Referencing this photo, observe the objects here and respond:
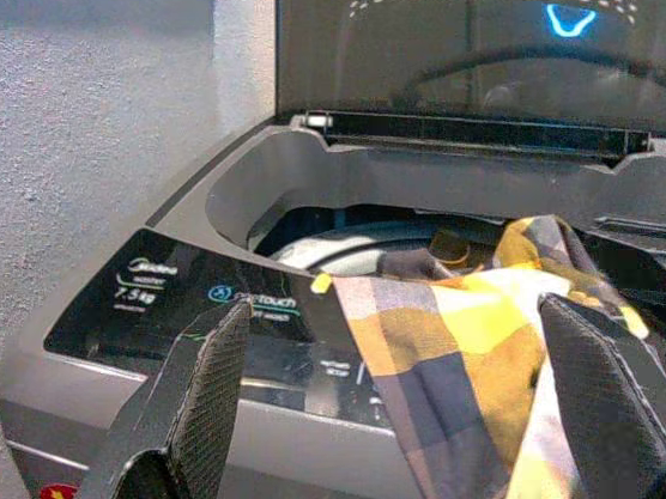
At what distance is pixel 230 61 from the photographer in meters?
0.73

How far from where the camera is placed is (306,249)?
515 millimetres

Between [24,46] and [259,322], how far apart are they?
12.92 inches

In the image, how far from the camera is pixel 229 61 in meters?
0.73

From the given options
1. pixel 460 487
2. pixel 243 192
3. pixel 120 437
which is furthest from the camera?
pixel 243 192

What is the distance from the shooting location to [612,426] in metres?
0.08

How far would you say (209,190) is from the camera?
0.36m

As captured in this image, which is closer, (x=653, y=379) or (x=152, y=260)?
(x=653, y=379)

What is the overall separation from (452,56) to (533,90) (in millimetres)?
85

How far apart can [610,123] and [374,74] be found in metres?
0.23

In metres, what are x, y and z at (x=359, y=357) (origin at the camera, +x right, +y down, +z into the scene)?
(0.013, 0.049, 0.221)

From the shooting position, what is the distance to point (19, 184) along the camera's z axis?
0.40 metres

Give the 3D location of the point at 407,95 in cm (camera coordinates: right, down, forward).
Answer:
(7.7, -15.8, 49.5)

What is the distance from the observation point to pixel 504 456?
7.01 inches

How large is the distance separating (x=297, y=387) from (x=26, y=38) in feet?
1.22

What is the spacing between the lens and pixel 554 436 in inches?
6.77

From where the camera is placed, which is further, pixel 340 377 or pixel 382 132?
pixel 382 132

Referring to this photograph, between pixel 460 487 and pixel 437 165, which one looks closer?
pixel 460 487

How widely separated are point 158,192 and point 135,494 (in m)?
0.32

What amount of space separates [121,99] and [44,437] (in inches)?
15.20

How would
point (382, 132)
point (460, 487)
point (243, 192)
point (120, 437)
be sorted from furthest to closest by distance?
point (382, 132) > point (243, 192) > point (460, 487) > point (120, 437)

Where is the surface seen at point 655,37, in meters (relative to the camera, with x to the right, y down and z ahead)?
(0.290, -0.190, 0.429)

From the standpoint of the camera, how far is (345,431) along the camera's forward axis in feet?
0.66
